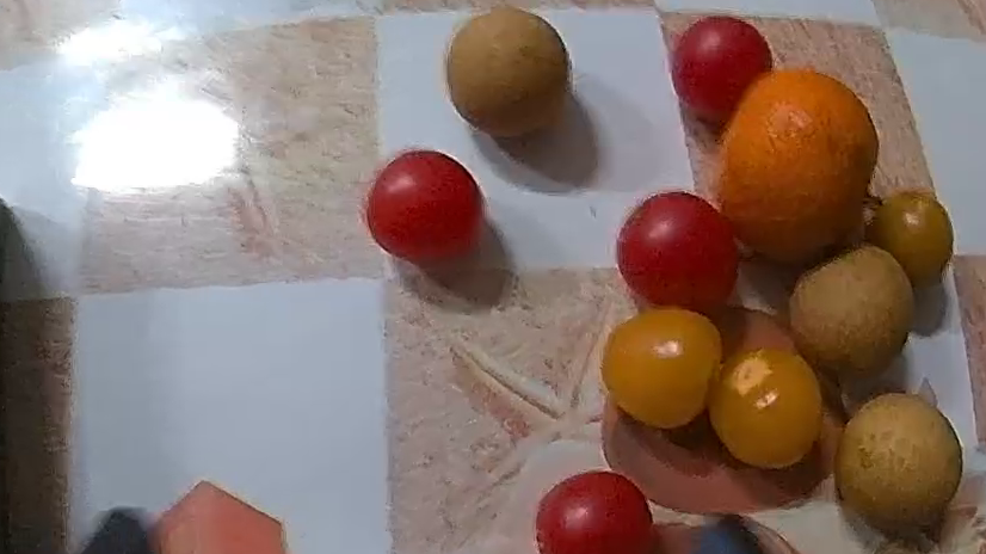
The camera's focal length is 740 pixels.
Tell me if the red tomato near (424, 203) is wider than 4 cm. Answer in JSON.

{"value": false}

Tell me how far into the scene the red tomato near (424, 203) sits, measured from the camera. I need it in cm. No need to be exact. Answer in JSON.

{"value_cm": 13}

